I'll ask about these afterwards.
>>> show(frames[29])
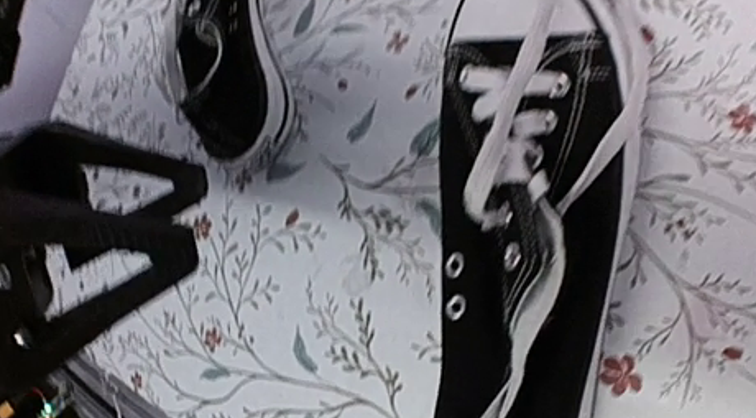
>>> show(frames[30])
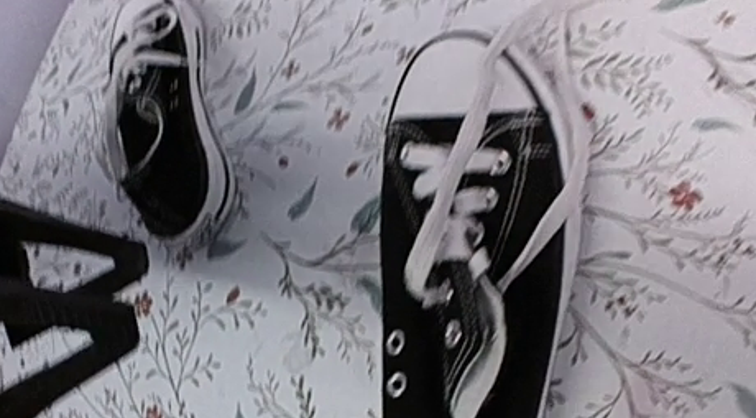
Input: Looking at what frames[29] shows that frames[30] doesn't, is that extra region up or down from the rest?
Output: down
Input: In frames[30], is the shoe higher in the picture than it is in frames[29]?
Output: no
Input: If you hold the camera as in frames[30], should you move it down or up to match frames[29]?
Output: down
